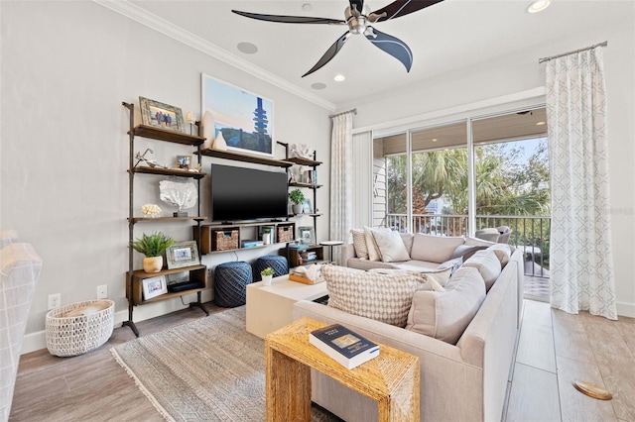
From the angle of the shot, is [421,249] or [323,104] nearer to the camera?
[421,249]

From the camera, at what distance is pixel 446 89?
151 inches

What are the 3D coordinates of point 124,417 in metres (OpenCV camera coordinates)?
(-0.98, 1.05, 1.38)

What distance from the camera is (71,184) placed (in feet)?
7.33

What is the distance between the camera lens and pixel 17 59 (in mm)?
2012

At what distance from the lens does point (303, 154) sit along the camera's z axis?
165 inches

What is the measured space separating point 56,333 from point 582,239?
187 inches

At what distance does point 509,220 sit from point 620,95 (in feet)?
5.94

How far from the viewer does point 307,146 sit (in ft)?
14.6

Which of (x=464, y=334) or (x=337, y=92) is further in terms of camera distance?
(x=337, y=92)

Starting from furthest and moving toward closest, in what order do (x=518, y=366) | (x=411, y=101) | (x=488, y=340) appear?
(x=411, y=101) → (x=518, y=366) → (x=488, y=340)

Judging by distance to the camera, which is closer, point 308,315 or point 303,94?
point 308,315

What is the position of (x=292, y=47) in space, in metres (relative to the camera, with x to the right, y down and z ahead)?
(-0.29, -1.90, 3.13)

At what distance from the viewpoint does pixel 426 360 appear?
101 centimetres

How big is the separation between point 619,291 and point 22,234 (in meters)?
5.37

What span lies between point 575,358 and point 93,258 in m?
3.85

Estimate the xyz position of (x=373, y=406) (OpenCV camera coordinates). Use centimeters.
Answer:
(23, 82, 114)

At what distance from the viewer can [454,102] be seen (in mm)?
3783

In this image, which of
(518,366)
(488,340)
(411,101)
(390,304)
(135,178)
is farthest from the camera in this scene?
(411,101)

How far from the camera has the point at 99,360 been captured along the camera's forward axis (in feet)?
6.27

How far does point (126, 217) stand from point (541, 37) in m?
4.70

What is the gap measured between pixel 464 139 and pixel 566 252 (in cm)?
186

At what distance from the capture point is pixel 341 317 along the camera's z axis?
1252 mm
